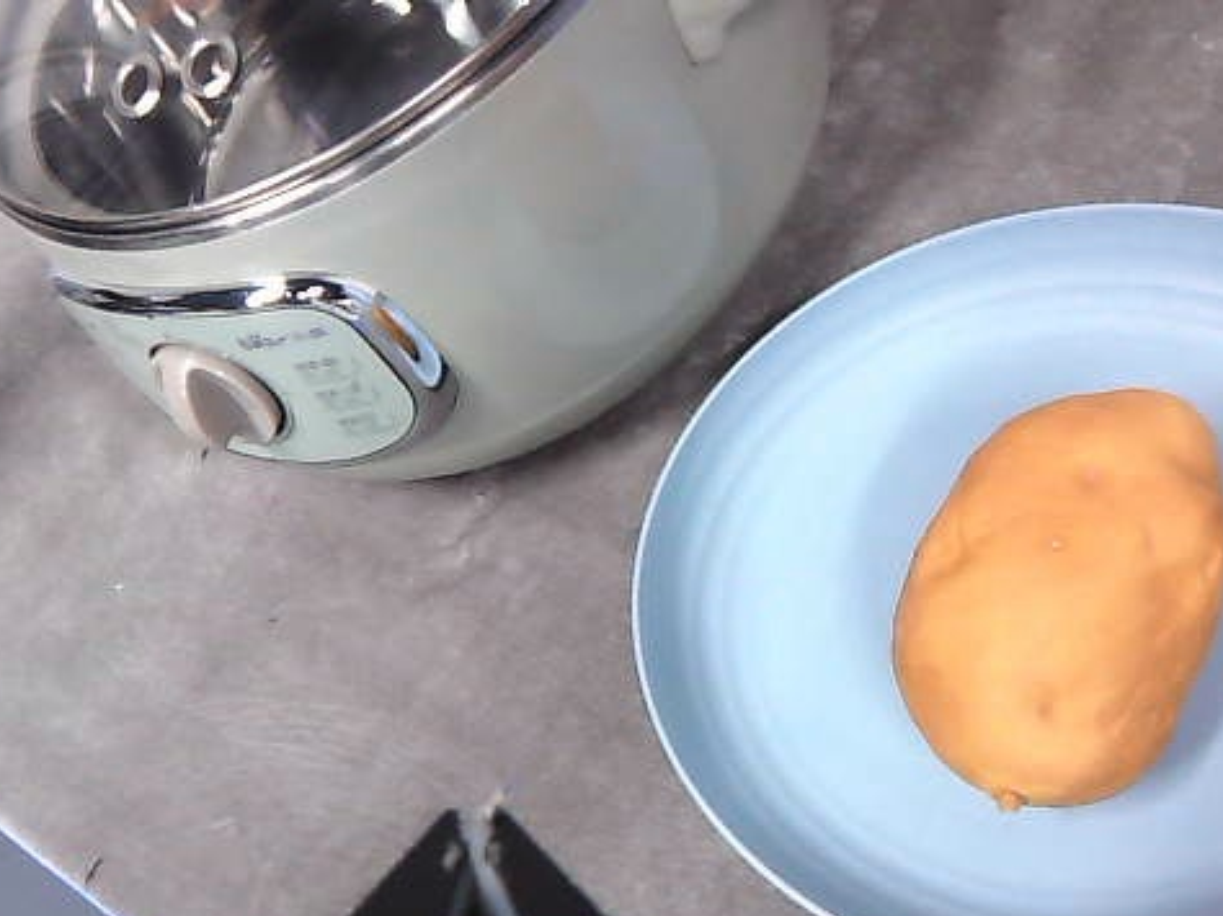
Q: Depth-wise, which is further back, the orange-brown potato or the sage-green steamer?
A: sage-green steamer
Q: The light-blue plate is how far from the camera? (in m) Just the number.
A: 0.315
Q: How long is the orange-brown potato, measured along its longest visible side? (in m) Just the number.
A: 0.093
